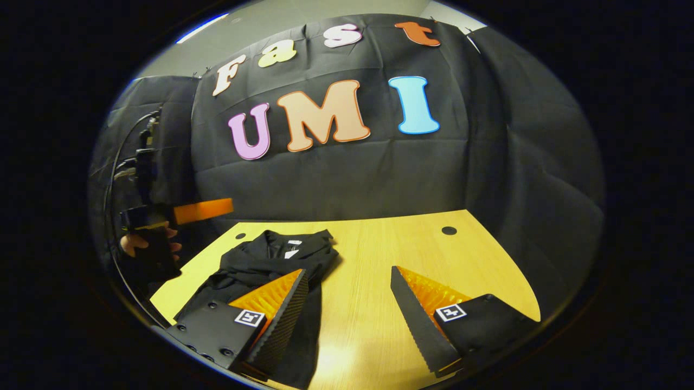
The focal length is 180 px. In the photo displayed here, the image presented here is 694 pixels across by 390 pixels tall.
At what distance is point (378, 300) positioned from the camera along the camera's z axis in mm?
305

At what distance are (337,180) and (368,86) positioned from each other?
1.555ft

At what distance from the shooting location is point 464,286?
0.292 meters

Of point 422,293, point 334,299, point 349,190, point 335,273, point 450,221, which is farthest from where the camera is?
point 349,190

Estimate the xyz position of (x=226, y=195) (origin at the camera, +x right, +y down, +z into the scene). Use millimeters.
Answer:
(-704, -110, 902)

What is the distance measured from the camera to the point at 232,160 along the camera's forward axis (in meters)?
0.788

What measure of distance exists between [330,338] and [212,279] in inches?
14.10

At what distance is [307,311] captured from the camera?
29.9cm

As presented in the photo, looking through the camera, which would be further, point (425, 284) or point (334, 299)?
point (334, 299)

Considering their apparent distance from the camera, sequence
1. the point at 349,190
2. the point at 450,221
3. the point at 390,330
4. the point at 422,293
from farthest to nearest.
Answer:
the point at 349,190
the point at 450,221
the point at 390,330
the point at 422,293

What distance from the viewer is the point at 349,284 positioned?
1.190 feet

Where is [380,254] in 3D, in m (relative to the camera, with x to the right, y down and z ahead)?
(0.098, 0.127, 0.454)

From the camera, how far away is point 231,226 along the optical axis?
1003 millimetres

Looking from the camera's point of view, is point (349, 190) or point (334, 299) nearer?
point (334, 299)

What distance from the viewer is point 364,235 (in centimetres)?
56.8

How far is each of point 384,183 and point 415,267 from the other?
0.429 meters

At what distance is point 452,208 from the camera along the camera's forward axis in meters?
0.679

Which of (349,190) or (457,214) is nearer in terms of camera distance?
(457,214)

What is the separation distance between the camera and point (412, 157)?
63.3 centimetres

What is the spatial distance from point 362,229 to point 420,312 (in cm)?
53.6

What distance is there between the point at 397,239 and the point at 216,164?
3.396 ft

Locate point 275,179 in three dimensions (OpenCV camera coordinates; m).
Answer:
(-0.326, -0.177, 0.802)

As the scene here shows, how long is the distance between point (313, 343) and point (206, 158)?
3.792ft
